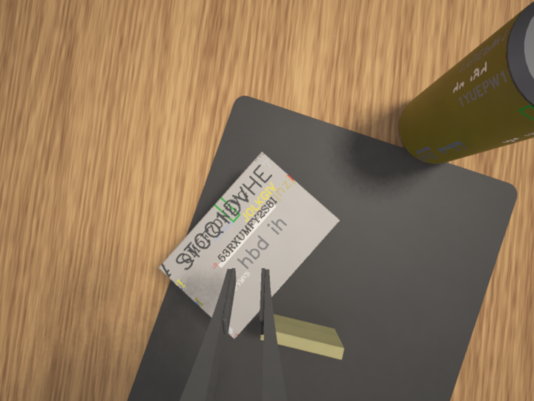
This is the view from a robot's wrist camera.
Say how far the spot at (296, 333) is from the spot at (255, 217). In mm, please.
102
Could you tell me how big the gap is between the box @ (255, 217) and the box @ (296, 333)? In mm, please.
15
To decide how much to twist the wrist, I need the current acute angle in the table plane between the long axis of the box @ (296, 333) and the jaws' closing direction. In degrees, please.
12
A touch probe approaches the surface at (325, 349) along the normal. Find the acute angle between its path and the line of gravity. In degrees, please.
1
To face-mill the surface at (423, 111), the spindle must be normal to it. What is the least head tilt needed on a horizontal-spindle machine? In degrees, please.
0
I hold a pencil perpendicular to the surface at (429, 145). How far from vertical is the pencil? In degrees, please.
90
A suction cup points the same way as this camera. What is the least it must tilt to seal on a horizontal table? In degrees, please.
3
